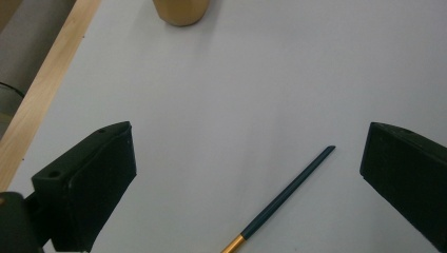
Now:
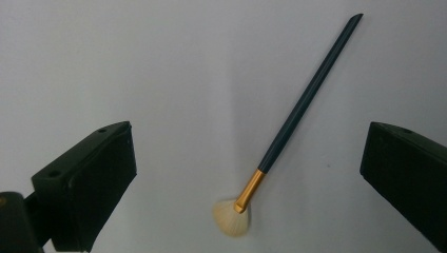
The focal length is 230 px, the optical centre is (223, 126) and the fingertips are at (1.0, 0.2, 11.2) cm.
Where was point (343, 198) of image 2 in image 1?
out of view
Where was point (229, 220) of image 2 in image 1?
out of view
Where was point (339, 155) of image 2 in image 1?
[305, 243]
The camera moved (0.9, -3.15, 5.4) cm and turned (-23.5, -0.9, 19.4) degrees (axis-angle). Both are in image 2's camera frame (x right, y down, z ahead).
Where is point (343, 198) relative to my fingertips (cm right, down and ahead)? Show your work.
Match in image 1: out of view, so can't triangulate
Estimated depth ≈ 15.0 cm
Right of the camera = (x - centre x) × depth / focal length = (343 - 223) × 15.0 / 230 = 7.8 cm
Down from the camera = (y - centre y) × depth / focal length = (198 - 126) × 15.0 / 230 = 4.7 cm
From the fingertips = (right, down, depth) - fingertips = (7.8, 4.7, 15.0) - (1.0, 0.2, 11.2) = (6.8, 4.5, 3.8) cm
Would closing now pinch that exact spot? no
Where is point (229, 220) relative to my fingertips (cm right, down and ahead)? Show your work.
Match in image 1: out of view, so can't triangulate
Estimated depth ≈ 17.2 cm
Right of the camera = (x - centre x) × depth / focal length = (229 - 223) × 17.2 / 230 = 0.4 cm
Down from the camera = (y - centre y) × depth / focal length = (220 - 126) × 17.2 / 230 = 7.0 cm
From the fingertips = (right, down, depth) - fingertips = (0.4, 7.0, 17.2) - (1.0, 0.2, 11.2) = (-0.6, 6.8, 6.0) cm
Would closing now pinch that exact spot? no
